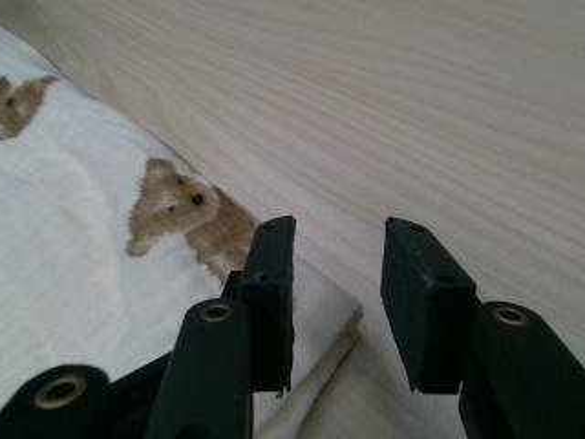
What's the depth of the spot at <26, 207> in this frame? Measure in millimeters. 173 millimeters
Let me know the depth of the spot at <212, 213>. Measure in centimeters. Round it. 15 centimeters
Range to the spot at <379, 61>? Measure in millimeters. 209 millimeters
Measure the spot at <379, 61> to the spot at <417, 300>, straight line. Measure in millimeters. 168 millimeters
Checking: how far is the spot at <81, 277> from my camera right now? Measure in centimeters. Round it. 15 centimeters
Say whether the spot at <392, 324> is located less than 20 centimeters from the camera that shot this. yes
